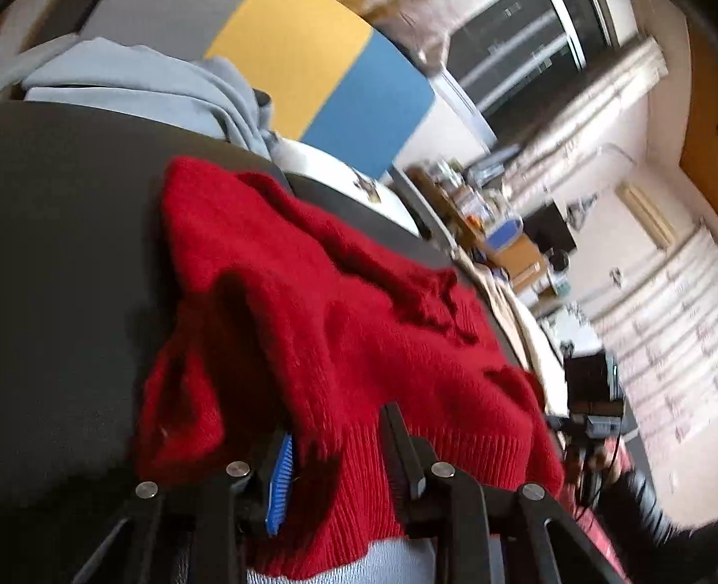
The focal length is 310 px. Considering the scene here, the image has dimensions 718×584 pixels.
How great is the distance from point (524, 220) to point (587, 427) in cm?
254.6

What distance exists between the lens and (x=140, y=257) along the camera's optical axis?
0.155 meters

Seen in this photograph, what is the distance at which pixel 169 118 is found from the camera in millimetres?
396

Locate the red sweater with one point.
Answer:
(348, 320)

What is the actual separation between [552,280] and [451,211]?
1.558 metres

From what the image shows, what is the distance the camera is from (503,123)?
155.7cm

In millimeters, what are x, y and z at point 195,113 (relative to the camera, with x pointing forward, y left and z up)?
(438, 290, 339)

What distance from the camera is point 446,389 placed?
0.163 m

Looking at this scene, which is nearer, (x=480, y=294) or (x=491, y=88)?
(x=480, y=294)

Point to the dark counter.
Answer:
[48,230]

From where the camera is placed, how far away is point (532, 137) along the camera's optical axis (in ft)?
4.701

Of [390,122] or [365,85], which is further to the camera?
[390,122]

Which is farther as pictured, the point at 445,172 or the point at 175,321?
the point at 445,172

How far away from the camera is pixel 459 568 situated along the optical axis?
0.038 meters

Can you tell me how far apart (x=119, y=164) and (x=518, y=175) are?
1.856m

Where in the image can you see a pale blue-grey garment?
(148, 89)

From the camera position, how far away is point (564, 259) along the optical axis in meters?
2.273

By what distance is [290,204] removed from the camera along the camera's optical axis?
0.813 ft

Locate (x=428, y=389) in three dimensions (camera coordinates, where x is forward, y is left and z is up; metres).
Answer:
(0.163, -0.040, -0.054)

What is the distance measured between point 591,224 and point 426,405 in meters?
3.269
